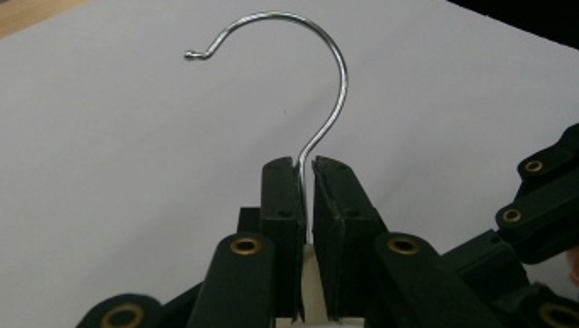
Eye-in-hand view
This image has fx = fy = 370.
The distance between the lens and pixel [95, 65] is 266 mm.
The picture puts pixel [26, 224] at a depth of 186 mm.
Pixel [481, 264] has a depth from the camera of 103 mm.
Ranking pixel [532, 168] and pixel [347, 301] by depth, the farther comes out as pixel [532, 168].
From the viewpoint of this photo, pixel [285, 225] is 72 mm away.
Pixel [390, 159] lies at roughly 226 mm from the camera.
